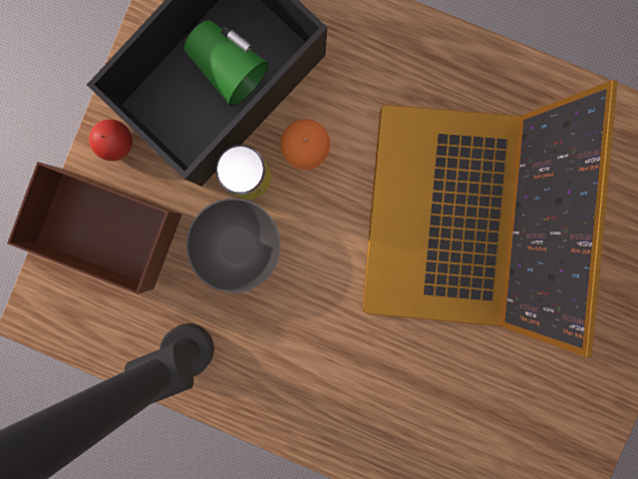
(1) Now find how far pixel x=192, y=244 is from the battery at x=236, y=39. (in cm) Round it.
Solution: around 32 cm
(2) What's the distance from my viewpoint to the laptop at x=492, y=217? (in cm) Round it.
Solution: around 89 cm
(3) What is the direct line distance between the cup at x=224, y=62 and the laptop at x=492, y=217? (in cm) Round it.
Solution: around 49 cm
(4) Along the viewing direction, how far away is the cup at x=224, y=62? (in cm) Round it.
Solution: around 81 cm
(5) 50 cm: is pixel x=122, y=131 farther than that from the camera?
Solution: yes
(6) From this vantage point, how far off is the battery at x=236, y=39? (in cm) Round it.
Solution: around 81 cm
